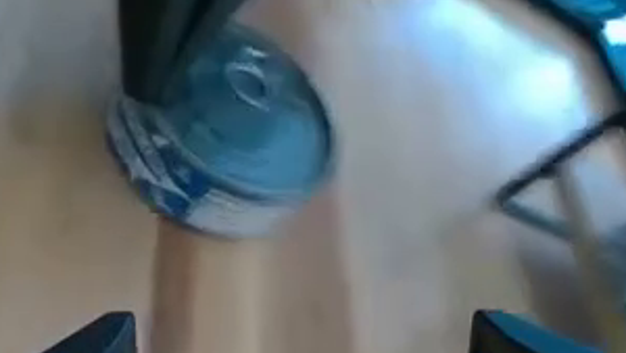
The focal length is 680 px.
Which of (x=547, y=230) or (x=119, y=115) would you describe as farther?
(x=547, y=230)

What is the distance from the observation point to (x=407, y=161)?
1.181 feet

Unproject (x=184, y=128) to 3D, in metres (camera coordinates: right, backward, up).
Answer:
(-0.045, -0.236, 0.017)

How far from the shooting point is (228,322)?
0.757 ft

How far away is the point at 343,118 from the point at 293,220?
0.274 feet

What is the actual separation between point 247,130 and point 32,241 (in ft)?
0.283

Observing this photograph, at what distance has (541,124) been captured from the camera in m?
0.494

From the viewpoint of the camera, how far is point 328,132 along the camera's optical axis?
0.931 feet

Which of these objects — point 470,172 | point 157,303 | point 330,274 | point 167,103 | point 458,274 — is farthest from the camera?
point 470,172

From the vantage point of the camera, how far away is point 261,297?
0.247 metres

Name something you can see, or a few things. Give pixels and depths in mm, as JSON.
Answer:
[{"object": "lone tin", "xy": [220, 138], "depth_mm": 241}]

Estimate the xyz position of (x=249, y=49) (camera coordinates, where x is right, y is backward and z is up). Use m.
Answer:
(-0.026, -0.273, 0.050)

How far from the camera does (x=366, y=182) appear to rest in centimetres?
32.7

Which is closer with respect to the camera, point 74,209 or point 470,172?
point 74,209

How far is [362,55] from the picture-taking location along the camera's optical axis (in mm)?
393

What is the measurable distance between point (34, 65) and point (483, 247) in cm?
23.4

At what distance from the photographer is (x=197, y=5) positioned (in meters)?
0.228

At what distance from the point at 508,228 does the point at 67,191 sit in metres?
0.252
